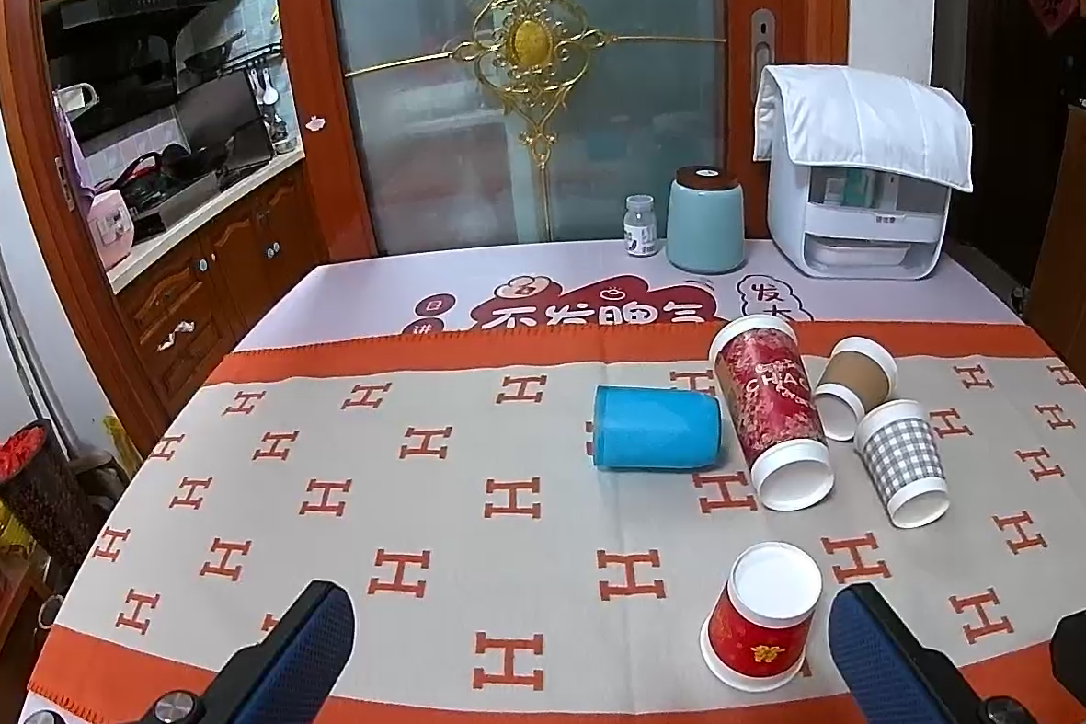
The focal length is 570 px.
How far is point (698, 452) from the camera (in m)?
0.450
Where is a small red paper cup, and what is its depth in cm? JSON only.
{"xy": [753, 637], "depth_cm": 29.5}
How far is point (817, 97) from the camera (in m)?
0.587
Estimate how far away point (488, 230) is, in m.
0.938
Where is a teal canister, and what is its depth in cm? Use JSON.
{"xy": [707, 209], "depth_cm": 71.2}
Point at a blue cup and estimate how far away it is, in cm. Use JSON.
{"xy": [641, 429], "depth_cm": 44.7}
